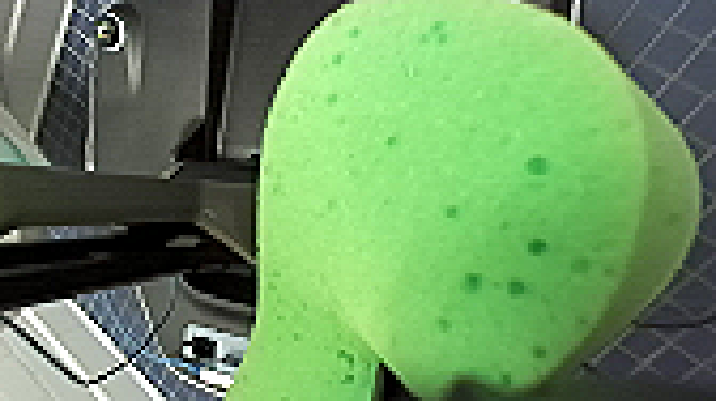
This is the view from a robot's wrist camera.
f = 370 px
In this image, is the spot at (236, 326) over 20 centimetres away from the camera? (Y/N) Answer: Y
In this image, is the spot at (210, 83) over 120 centimetres away from the camera? (Y/N) Answer: N
In this image, is the spot at (236, 279) over 100 centimetres away from the camera? (Y/N) Answer: N
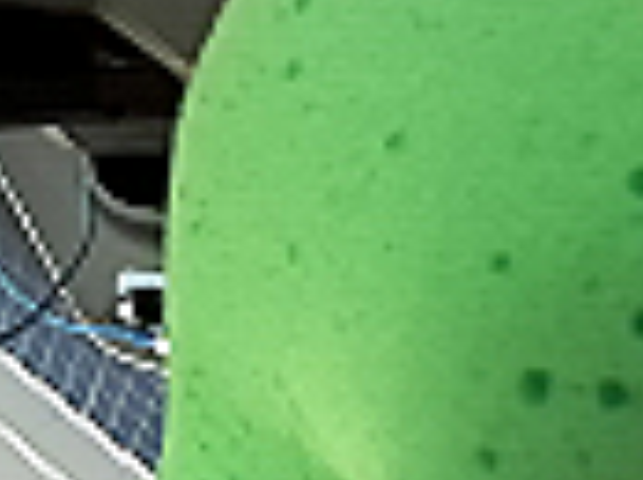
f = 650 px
In this image, is the spot at (40, 454) over 50 centimetres away from the camera? (Y/N) Answer: Y
In this image, is the spot at (114, 203) over 20 centimetres away from the camera? (Y/N) Answer: Y
In this image, is the spot at (136, 11) over 10 centimetres away from the camera? (Y/N) Answer: Y
